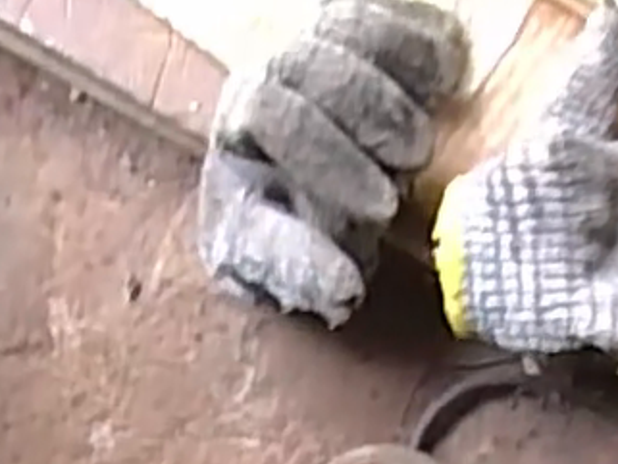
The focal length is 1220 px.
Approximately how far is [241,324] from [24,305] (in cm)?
9.6

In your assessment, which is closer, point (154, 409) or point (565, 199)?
point (565, 199)

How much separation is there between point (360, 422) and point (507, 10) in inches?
7.62

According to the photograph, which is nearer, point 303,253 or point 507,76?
point 303,253

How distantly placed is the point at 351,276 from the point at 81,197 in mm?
142

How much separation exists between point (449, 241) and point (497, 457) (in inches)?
4.85

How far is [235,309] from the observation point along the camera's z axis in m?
0.54

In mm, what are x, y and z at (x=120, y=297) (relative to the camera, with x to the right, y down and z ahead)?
(-84, 29, 538)

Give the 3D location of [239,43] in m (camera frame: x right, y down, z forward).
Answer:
(-0.029, -0.079, 0.513)

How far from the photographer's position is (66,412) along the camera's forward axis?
53.3 centimetres

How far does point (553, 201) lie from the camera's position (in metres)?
0.49

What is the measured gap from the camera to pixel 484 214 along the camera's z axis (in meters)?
0.49

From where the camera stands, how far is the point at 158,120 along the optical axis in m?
0.51

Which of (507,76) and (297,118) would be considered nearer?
(297,118)

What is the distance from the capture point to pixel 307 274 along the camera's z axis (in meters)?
0.46

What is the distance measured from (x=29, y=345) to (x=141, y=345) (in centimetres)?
4.9

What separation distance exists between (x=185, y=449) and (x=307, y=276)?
127mm

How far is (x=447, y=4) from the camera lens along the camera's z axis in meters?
0.53

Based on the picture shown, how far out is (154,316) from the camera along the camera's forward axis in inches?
21.23

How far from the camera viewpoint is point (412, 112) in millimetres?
496

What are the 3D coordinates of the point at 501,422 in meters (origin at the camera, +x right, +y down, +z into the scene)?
(0.089, 0.088, 0.560)
